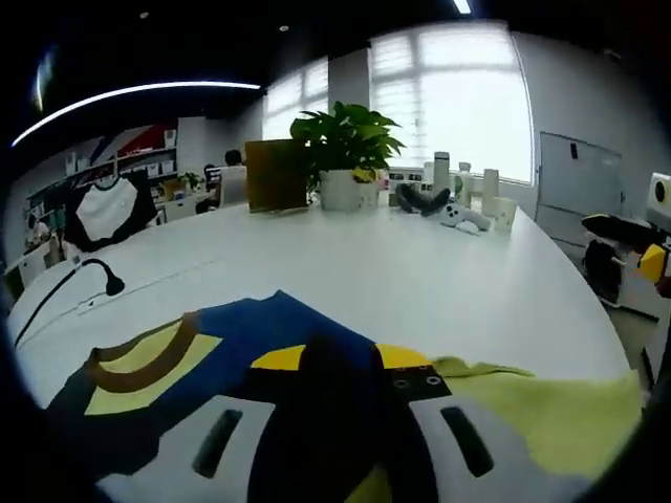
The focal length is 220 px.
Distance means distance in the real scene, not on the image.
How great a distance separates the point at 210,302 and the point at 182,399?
0.128 m

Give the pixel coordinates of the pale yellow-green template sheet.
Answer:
(545, 414)

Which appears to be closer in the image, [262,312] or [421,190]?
[262,312]

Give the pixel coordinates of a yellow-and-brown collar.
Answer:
[182, 349]

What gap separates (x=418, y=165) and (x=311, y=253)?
2.097 metres

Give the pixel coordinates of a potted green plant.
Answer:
(346,140)

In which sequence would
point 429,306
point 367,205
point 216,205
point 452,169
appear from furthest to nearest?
point 216,205 → point 452,169 → point 367,205 → point 429,306

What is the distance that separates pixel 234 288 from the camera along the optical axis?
231 mm

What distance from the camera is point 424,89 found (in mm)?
1718

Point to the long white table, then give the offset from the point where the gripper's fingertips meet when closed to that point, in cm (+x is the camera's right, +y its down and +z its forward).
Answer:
(419,272), offset (10.0, -2.0, 14.2)

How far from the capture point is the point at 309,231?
0.460 meters

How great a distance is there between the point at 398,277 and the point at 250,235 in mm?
327

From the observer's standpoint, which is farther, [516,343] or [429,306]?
[429,306]

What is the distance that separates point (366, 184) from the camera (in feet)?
2.131

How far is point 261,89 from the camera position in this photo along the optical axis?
3.169 m

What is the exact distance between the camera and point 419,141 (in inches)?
77.37

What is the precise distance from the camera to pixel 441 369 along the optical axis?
0.117 m

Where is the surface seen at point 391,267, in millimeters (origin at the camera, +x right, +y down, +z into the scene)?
(63, 25, 282)

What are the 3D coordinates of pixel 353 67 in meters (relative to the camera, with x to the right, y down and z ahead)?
(0.134, -2.243, 2.043)

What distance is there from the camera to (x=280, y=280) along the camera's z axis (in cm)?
25.3

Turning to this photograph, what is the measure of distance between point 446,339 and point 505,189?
2029mm
